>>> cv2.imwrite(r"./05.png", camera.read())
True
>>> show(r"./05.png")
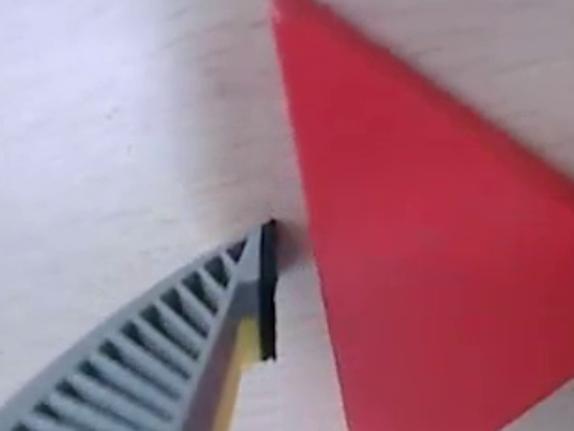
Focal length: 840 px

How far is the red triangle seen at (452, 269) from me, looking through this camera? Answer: 4.6 inches
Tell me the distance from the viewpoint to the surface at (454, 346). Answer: 4.9 inches
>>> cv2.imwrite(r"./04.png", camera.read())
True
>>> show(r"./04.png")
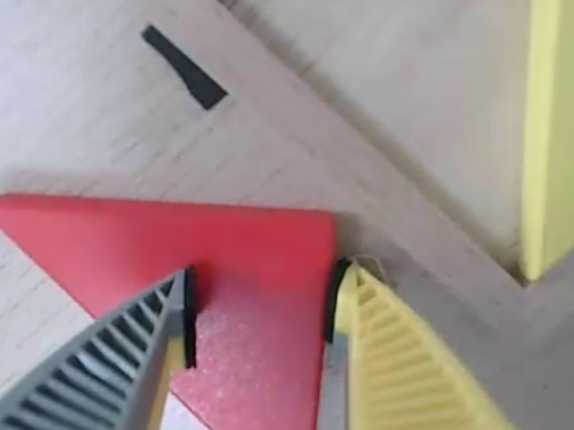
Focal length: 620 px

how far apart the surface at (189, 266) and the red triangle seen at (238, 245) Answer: 0.4 inches
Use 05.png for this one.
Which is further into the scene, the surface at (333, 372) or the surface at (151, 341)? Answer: the surface at (333, 372)
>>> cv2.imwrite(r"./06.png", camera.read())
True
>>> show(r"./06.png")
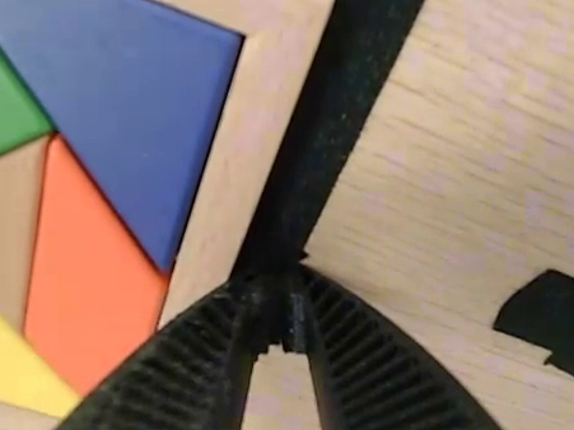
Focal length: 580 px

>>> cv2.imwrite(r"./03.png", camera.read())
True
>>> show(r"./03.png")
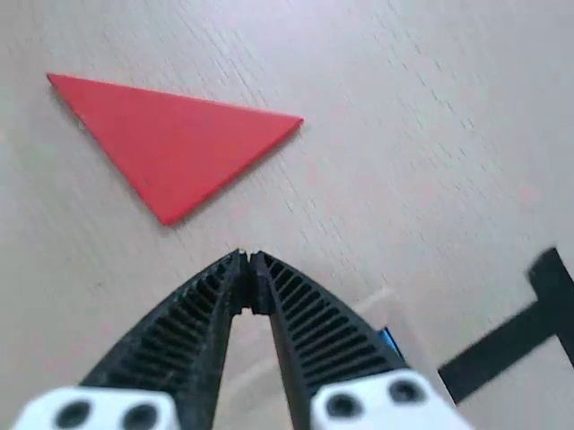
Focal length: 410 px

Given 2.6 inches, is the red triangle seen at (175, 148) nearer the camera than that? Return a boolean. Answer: false
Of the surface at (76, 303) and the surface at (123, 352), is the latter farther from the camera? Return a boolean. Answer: false
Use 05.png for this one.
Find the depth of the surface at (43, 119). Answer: 4.1 inches
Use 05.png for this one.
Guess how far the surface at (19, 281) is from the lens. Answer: 4.8 inches
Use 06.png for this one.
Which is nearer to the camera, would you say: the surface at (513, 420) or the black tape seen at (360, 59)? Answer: the black tape seen at (360, 59)
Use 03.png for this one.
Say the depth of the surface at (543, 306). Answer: 7.3 inches
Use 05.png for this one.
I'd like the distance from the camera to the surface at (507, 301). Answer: 4.7 inches
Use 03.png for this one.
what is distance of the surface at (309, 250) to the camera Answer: 6.7 inches
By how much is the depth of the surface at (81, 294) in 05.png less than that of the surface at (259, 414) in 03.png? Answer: 1.7 inches
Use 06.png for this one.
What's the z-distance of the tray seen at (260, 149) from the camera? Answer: 3.9 inches
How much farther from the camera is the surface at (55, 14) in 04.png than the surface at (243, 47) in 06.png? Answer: 0.8 inches
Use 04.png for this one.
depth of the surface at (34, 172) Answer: 4.7 inches
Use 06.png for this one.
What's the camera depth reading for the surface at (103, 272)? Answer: 4.5 inches
